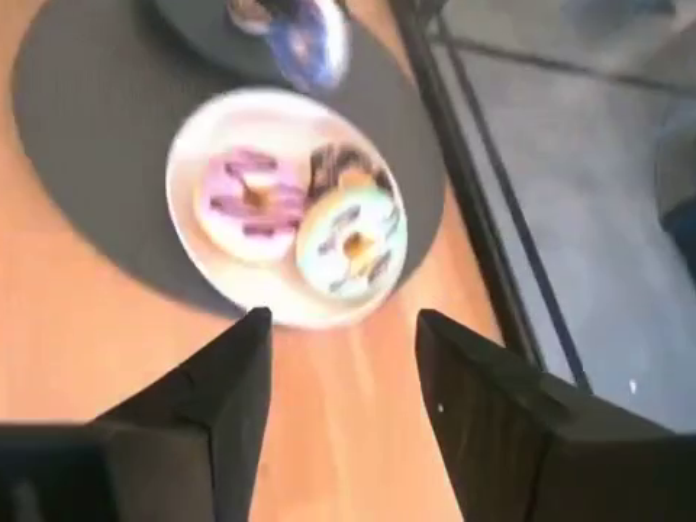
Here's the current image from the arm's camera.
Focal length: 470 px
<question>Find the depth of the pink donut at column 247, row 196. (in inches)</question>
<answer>12.7 inches</answer>
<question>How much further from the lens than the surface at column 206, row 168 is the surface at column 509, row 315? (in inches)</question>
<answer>4.8 inches</answer>
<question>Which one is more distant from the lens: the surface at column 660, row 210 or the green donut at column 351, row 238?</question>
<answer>The surface at column 660, row 210</answer>
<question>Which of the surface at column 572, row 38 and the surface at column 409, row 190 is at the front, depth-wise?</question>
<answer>The surface at column 409, row 190</answer>
